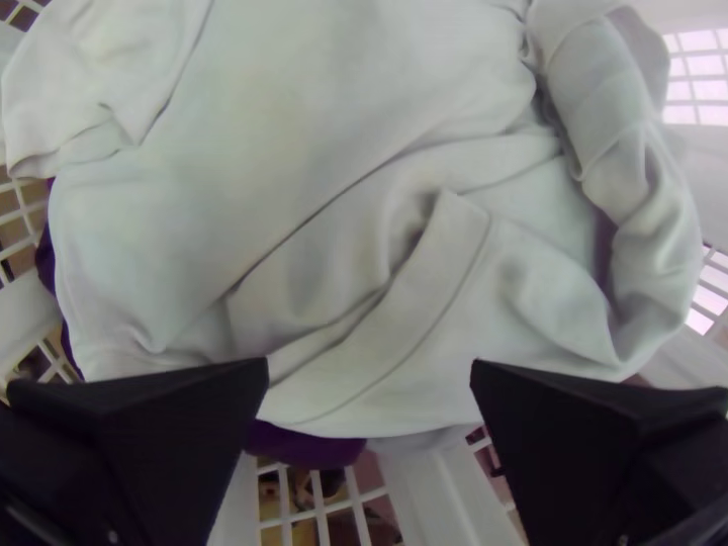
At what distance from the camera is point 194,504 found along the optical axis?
0.06m

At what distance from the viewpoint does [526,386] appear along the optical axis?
0.247 feet

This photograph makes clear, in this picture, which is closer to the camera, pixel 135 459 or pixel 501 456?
pixel 135 459

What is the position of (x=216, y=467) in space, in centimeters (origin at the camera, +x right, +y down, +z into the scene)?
(-3.7, 4.9, 7.2)

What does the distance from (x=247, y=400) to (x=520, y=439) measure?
0.08m

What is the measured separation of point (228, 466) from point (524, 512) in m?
0.08

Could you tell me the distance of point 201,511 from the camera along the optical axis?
6.2cm

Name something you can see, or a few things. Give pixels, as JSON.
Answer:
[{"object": "rumpled white shirt", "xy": [312, 233]}]

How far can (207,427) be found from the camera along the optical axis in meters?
0.07

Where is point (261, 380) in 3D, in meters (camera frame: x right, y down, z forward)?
(-0.033, 0.035, 0.105)

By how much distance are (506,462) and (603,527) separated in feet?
0.14

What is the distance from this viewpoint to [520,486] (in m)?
0.07

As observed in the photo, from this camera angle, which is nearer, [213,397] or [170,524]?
[170,524]

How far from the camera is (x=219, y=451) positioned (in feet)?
0.24

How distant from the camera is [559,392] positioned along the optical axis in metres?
0.06

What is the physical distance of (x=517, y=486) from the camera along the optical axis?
7.4cm

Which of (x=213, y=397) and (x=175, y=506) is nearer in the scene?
(x=175, y=506)
